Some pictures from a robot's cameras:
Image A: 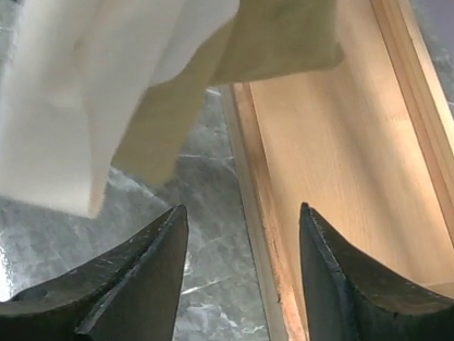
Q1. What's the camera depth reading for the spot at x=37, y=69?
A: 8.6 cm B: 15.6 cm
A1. B

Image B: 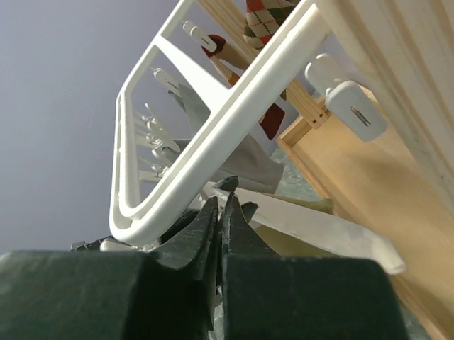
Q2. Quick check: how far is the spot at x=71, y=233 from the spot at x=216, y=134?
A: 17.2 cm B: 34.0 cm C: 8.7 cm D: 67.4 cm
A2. D

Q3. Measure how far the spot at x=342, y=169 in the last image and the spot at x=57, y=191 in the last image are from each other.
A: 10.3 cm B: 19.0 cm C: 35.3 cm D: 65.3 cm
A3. D

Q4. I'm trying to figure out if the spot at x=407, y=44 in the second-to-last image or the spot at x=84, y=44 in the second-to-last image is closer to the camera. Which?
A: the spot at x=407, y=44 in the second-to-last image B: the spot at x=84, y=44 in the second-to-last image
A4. B

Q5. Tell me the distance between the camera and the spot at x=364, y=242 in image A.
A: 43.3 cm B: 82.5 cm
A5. A

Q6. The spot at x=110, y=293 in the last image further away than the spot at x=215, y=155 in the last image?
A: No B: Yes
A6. A

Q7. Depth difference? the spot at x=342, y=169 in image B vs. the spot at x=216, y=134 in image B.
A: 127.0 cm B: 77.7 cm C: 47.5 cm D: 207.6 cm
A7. C

